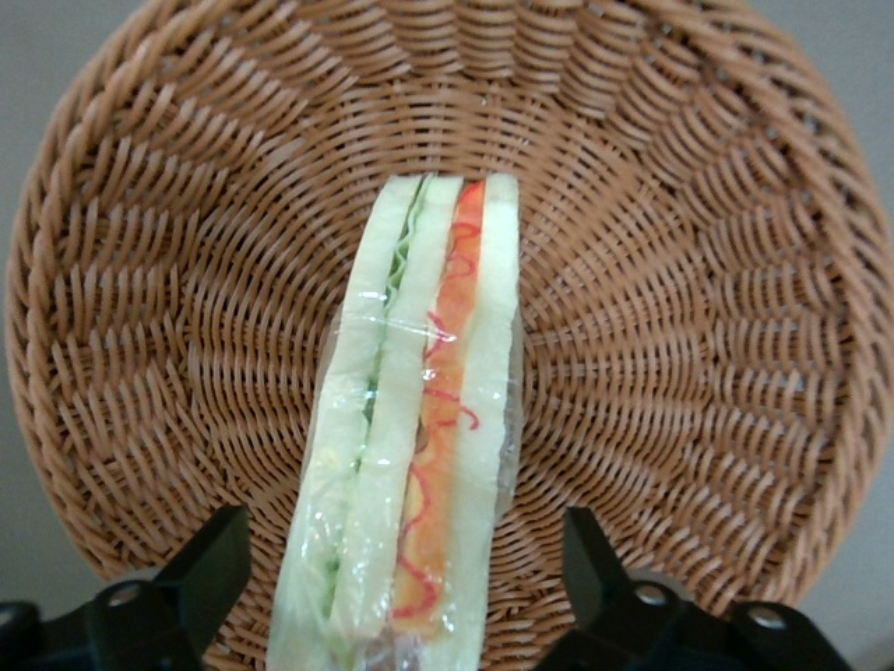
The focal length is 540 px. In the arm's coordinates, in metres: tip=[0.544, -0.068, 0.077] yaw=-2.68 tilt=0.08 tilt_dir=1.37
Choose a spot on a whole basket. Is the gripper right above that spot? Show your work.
Whole basket: at (708, 308)
Going straight down, the gripper lands at: (410, 516)
Gap right in the image ~ 0.111 m
Gap up in the image ~ 0.052 m
Image right, in the arm's axes = (cos(yaw), sin(yaw)) = (cos(-2.68), sin(-2.68)) = (-0.895, -0.445)
Image up, in the arm's axes = (-sin(yaw), cos(yaw)) = (0.445, -0.895)
Move = gap right * image right + gap up * image up = 0.111 * (-0.895, -0.445) + 0.052 * (0.445, -0.895) = (-0.076, -0.096) m
Goal = tip + move = (0.544, -0.068) + (-0.076, -0.096) = (0.468, -0.164) m
Length of the move = sqrt((-0.076)**2 + (-0.096)**2) = 0.122 m
Lined up (within 0.02 m)? 0.122 >= 0.02, so no
